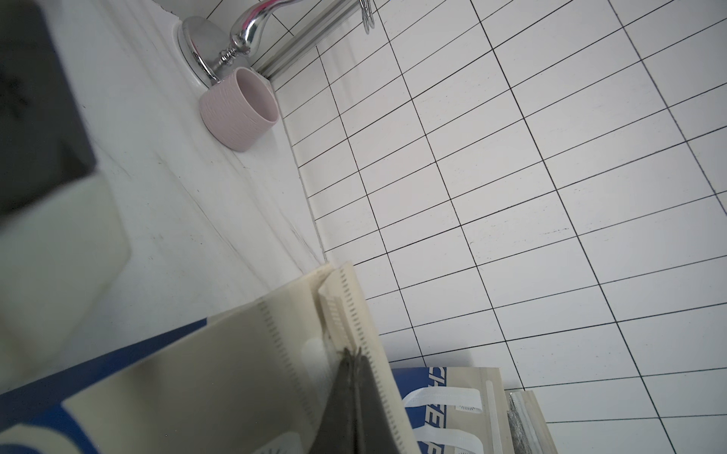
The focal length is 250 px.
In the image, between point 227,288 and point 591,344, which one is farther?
point 591,344

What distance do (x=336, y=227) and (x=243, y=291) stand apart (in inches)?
10.95

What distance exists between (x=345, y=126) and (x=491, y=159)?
1.042ft

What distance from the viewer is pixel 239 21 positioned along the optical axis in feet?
1.427

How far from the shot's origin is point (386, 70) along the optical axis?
55.6 centimetres

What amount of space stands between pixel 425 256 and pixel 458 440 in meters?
0.280

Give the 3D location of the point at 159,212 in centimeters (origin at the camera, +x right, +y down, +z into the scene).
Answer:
(-23.1, -1.6, 30.4)

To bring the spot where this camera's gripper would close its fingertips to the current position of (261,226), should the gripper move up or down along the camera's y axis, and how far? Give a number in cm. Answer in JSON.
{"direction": "up", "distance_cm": 5.1}

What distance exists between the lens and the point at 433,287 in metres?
0.517

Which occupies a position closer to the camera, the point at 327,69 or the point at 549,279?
the point at 549,279

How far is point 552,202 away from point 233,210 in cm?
53.2

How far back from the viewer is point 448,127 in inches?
19.87

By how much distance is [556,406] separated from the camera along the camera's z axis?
434 mm

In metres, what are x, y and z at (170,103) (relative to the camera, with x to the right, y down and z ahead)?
(-0.264, -0.167, 0.367)

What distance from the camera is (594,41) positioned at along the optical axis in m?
0.413

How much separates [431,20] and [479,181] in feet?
1.062

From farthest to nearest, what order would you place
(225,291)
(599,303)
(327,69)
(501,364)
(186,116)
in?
(327,69), (501,364), (599,303), (186,116), (225,291)

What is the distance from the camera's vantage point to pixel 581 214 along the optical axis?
16.49 inches

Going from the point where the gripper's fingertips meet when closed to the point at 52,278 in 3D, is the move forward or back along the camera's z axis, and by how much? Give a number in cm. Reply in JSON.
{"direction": "back", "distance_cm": 5.8}

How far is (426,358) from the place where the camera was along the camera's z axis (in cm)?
52.3

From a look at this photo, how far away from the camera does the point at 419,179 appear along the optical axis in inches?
20.76

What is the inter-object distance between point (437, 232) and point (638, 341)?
1.091ft

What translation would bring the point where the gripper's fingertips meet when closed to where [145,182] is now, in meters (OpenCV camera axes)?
(-0.247, -0.100, 0.206)

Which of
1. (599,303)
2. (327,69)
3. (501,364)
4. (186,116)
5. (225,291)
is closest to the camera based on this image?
(225,291)

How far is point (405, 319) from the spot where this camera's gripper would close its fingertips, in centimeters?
47.7

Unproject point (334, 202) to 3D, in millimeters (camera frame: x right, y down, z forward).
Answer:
(-46, -54, 607)

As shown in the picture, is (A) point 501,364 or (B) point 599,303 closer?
(B) point 599,303
